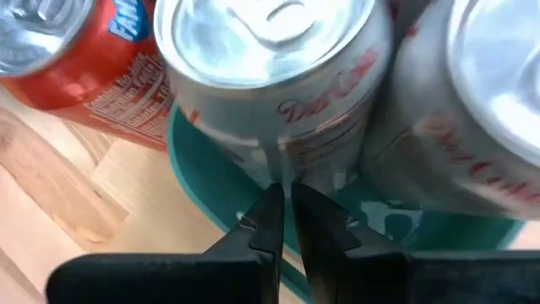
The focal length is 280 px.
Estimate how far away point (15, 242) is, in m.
0.219
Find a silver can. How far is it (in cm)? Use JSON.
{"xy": [278, 62], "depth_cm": 5.8}
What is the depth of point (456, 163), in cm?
6.4
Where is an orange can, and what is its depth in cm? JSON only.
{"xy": [83, 68], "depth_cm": 9.3}
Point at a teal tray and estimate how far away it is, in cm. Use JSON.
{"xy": [222, 190], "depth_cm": 12.0}
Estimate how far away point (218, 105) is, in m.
0.065
